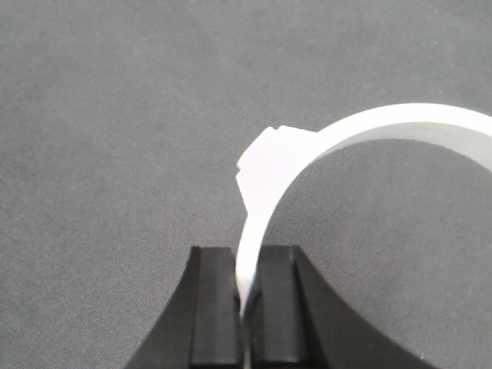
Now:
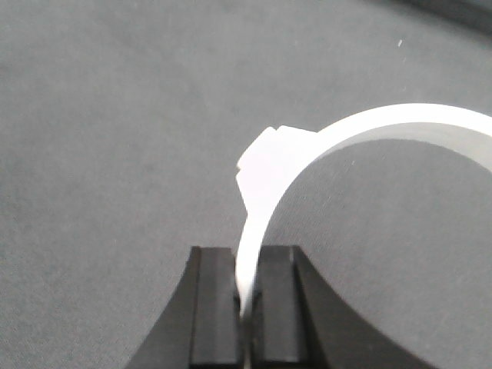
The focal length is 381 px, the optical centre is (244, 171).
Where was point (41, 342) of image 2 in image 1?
[51, 303]
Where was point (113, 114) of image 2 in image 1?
[121, 70]
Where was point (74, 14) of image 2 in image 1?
out of view
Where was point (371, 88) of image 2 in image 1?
[399, 42]
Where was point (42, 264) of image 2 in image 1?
[51, 224]
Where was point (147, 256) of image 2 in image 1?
[158, 217]
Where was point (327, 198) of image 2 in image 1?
[349, 160]
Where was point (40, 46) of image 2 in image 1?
out of view
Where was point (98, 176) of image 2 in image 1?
[106, 134]
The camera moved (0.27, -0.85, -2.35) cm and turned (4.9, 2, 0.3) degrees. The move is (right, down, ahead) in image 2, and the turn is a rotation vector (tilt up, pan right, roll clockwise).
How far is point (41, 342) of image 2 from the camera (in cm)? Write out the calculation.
Same point in image 1: (51, 303)
Lens distortion: small
Corrected for the turn = (51, 303) rotated by (-4.9, -2, -0.3) degrees = (28, 345)
Disparity in x = 28 - 41 = -13 px
Pixels from centre = 28 - 244 = -216 px
Depth = (focal length * move right - pixels from centre * move ahead) / disparity = (381 * 0.27 - (-216) * (-2.35)) / (-13) = (102.87 - 507.6) / (-13) = -404.73 / (-13) = 31.1 cm
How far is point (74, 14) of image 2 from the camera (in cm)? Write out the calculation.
Same point in image 1: out of view, so can't triangulate
Depth by eye: about 56.9 cm
